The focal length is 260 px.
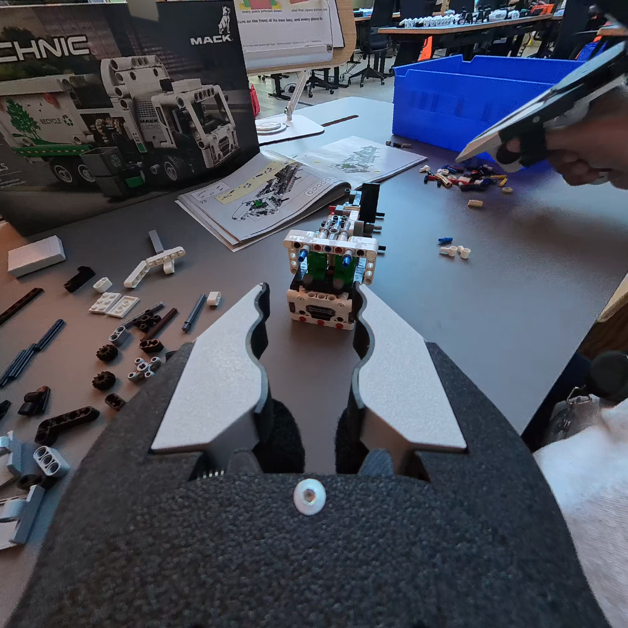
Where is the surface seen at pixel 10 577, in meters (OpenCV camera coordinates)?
(-0.150, 0.130, 0.130)

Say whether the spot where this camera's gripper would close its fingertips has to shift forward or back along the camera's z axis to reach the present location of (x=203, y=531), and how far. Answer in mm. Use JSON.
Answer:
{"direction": "back", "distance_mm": 107}

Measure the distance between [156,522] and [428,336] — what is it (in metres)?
0.207

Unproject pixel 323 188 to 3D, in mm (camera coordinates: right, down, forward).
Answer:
(13, -167, 350)

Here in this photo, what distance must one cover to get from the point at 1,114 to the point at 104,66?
116 mm

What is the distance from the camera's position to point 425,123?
484 mm

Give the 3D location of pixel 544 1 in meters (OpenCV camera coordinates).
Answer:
(2.903, -3.932, 3.315)

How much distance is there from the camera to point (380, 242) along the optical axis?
301 mm

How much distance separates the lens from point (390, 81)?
452.2cm

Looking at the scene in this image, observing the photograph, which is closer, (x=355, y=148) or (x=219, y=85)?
(x=219, y=85)

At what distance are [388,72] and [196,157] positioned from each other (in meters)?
6.209

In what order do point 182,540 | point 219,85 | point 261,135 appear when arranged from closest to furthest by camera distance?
point 182,540
point 219,85
point 261,135

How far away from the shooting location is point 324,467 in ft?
0.510

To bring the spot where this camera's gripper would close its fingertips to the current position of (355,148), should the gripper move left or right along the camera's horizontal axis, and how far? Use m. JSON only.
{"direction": "right", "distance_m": 0.077}

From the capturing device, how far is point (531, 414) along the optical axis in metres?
0.170

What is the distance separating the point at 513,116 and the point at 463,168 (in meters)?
0.094

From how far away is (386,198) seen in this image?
369mm

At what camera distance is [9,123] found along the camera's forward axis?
0.920 feet

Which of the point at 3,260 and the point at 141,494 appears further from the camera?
the point at 3,260

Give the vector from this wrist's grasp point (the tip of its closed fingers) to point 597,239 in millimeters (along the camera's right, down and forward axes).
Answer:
(309, -67, 135)

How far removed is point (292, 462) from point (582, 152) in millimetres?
423

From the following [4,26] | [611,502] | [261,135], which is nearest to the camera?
[611,502]

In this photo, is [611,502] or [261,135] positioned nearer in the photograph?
[611,502]

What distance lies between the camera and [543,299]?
234 mm

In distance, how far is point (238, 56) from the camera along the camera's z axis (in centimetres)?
36.1

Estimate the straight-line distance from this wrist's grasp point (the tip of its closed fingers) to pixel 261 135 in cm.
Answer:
56.3
